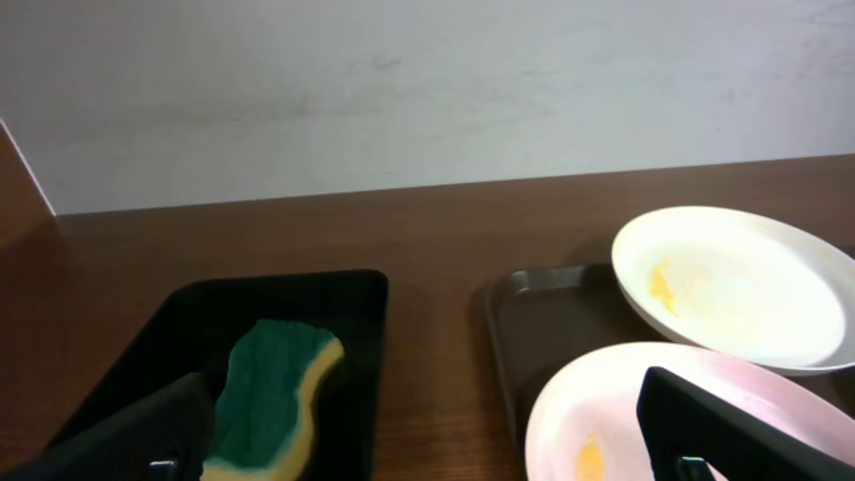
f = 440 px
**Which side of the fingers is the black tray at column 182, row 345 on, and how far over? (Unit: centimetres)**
20.2 centimetres to the left.

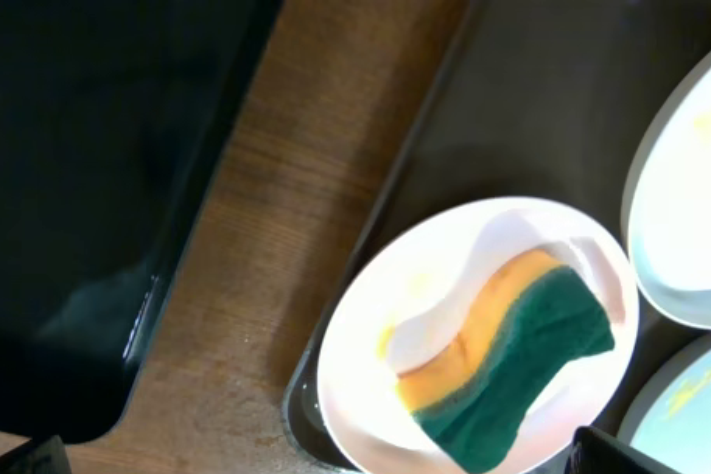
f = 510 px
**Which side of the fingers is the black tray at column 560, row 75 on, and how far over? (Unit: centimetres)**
11.8 centimetres to the right.

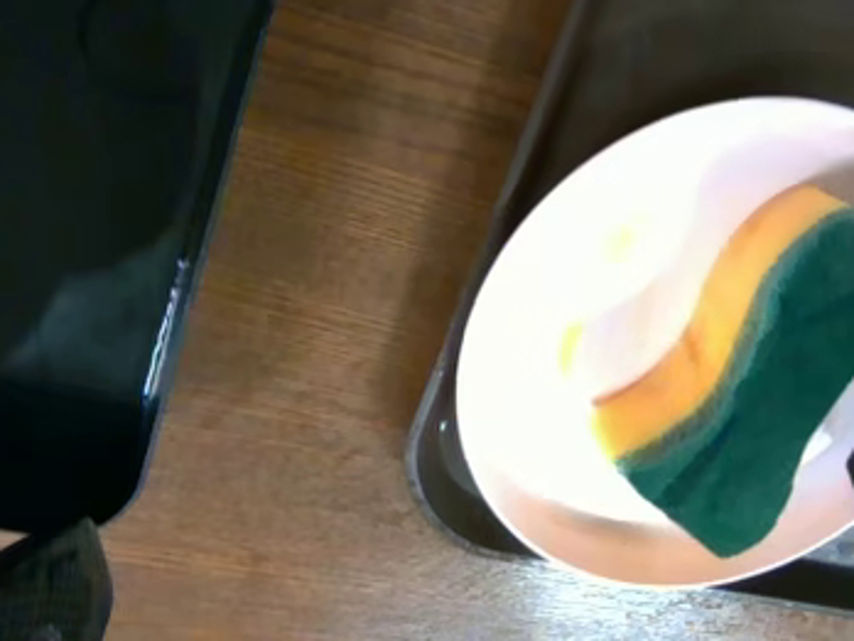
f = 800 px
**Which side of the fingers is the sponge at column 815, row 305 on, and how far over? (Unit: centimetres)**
9.8 centimetres to the right.

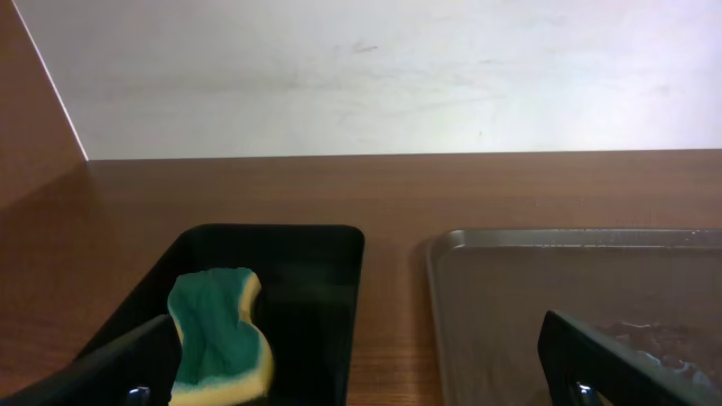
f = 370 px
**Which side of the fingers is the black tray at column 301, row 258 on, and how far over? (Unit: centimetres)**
6.2 centimetres to the left.

